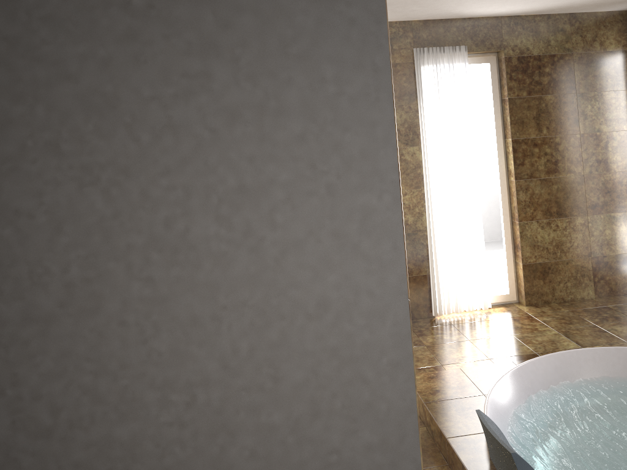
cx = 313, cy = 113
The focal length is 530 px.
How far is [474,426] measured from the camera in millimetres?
2565

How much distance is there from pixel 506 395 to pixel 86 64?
9.87 feet

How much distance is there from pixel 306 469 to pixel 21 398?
270 millimetres

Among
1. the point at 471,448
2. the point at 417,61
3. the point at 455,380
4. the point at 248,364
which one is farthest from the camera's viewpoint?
the point at 417,61

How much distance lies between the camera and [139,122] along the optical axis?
0.50 metres

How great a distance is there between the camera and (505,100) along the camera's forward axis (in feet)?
15.2

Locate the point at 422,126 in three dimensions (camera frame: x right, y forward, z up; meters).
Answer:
(0.91, 4.43, -0.11)

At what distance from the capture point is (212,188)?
1.65 ft

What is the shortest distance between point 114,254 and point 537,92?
4649mm

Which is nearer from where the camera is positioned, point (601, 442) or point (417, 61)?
point (601, 442)

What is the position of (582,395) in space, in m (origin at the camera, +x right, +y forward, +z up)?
(1.45, 2.86, -1.52)

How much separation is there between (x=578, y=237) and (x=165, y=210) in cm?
487

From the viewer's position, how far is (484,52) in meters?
4.66

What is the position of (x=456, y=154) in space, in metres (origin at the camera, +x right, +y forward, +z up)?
(1.20, 4.46, -0.35)

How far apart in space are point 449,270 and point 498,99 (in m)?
1.54

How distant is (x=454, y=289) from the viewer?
4.38 m

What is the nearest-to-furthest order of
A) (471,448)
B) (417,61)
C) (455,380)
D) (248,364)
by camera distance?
1. (248,364)
2. (471,448)
3. (455,380)
4. (417,61)

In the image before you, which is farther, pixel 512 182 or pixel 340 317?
pixel 512 182

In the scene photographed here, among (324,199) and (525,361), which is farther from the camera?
(525,361)

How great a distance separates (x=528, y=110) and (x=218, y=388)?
454cm

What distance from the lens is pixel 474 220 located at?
448cm

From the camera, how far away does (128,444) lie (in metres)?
0.48

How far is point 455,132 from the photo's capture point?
450 centimetres
